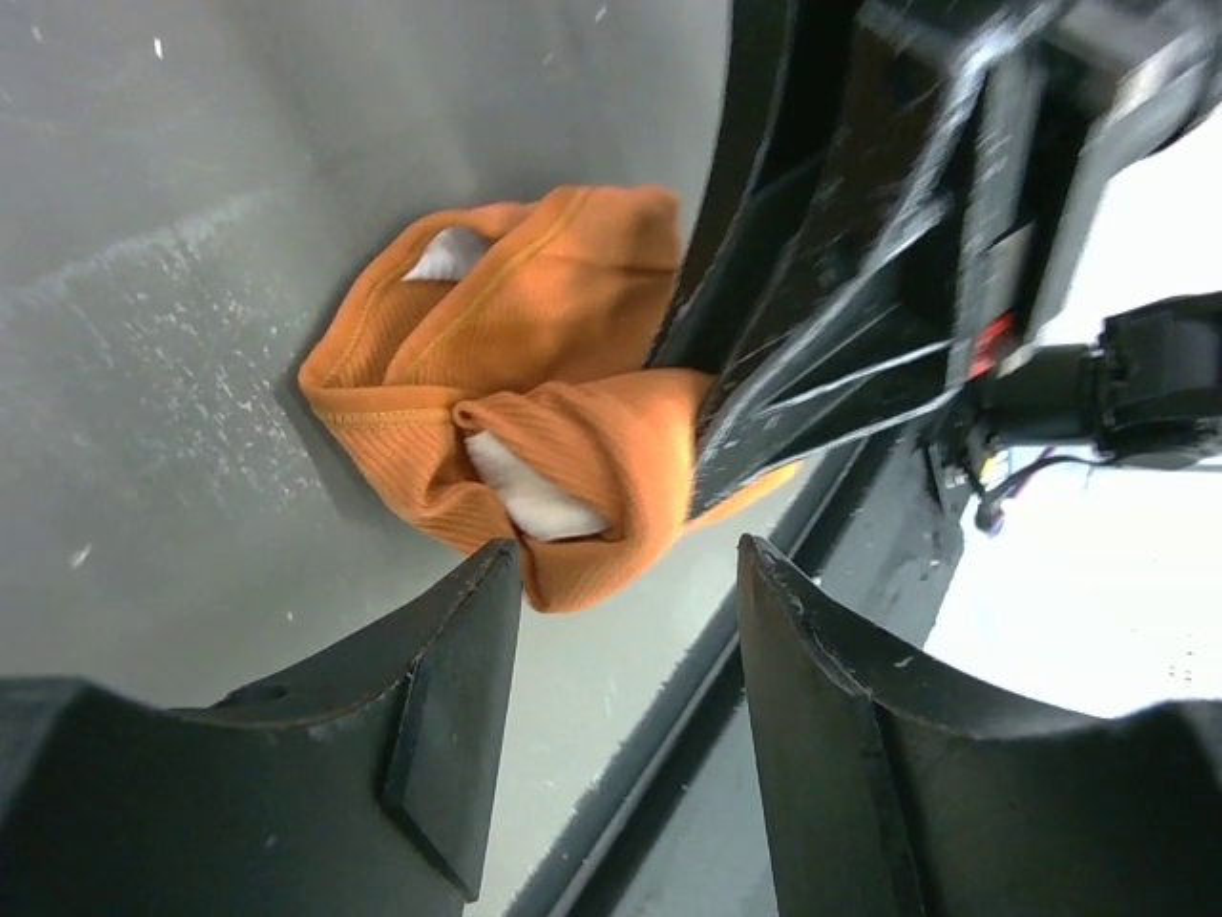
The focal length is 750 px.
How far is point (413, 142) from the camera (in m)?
0.17
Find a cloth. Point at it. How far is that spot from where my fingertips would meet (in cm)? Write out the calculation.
Where the fingertips would meet: at (625, 556), depth ≈ 14.9 cm
Cloth: at (503, 319), depth ≈ 17.8 cm
Forward = object depth - fingertip depth = 17.8 - 14.9 = 2.9 cm
Right of the fingertips ≈ -2.9 cm
Down from the fingertips ≈ -5.2 cm
Total distance = √(forward² + right² + down²) = √(2.9² + (-2.9)² + (-5.2)²) = 6.6 cm
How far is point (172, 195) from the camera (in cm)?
13.6
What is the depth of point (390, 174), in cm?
17.0
